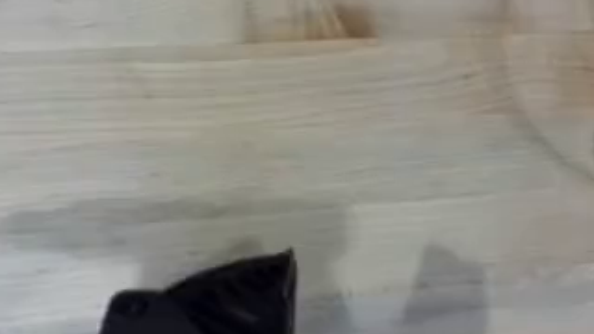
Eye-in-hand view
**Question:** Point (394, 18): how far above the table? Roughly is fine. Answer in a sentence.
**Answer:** It's 0 mm up.

